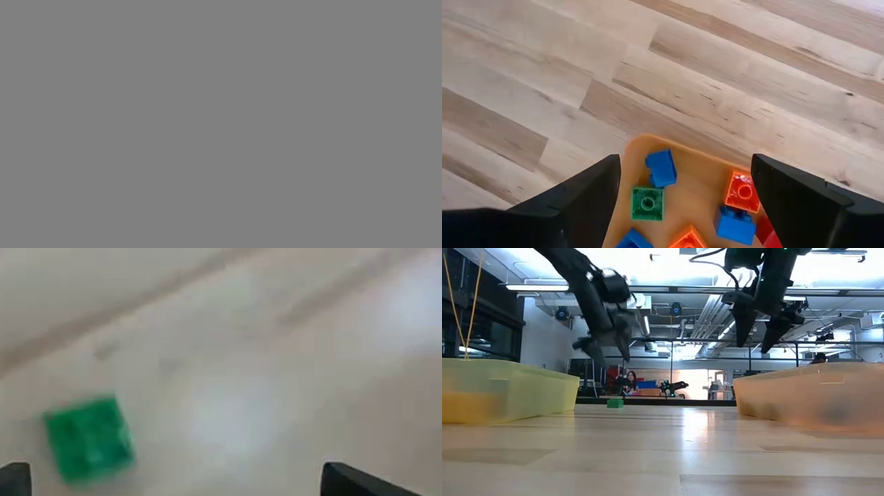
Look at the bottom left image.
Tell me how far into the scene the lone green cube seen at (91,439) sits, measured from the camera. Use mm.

185 mm

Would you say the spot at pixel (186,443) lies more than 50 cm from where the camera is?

no

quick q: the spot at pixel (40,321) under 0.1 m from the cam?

no

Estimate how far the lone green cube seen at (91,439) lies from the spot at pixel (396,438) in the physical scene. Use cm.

17.8 cm

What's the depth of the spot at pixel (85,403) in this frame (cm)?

20.6 cm

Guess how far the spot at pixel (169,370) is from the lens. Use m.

0.225 m

